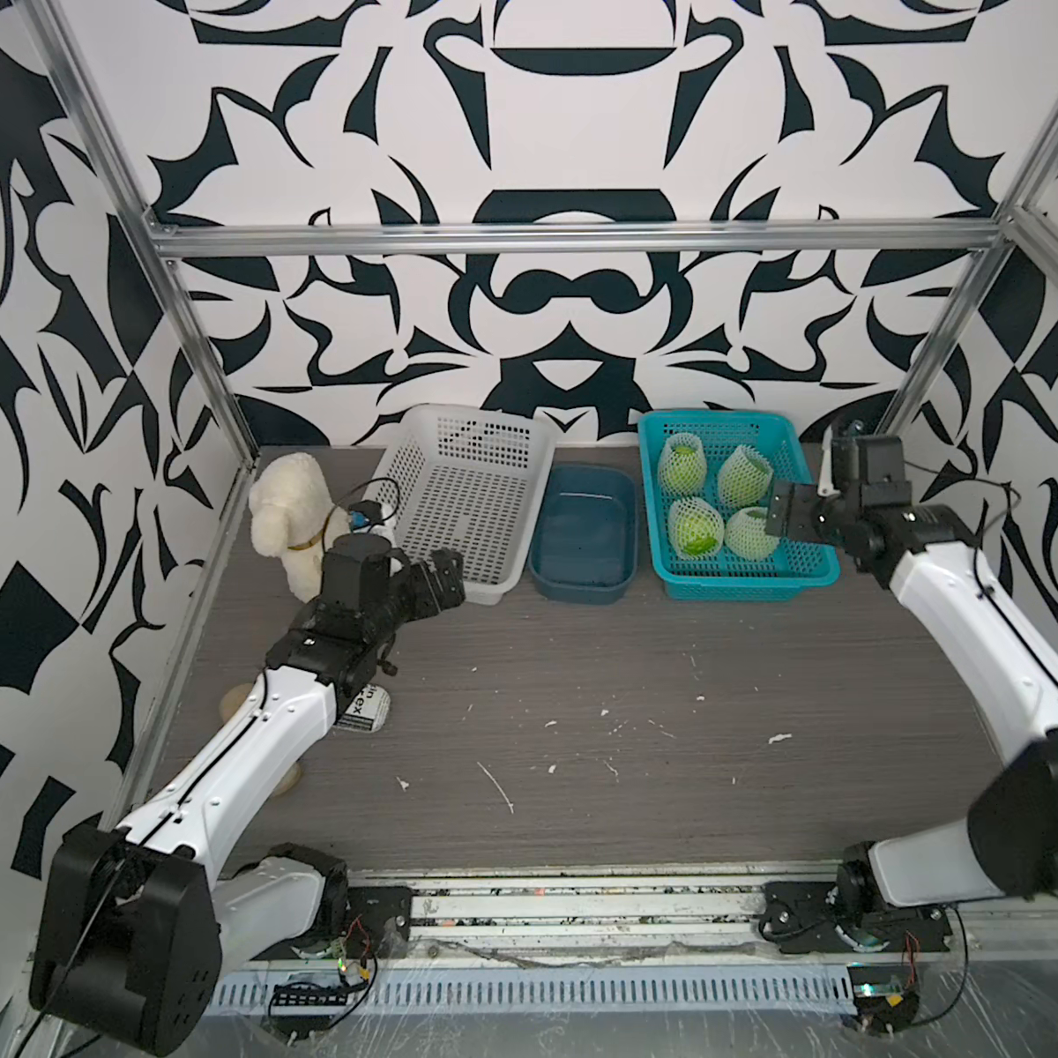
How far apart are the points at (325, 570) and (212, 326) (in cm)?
65.3
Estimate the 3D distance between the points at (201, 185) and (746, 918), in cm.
115.1
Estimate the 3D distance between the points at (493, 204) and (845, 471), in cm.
59.6
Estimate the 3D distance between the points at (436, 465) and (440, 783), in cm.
54.9
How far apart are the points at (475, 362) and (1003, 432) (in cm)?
80.9
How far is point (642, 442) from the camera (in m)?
1.119
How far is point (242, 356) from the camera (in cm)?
111.5
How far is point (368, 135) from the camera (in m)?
0.855
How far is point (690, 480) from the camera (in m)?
1.116
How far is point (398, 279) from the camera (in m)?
1.018
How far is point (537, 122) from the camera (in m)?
0.844
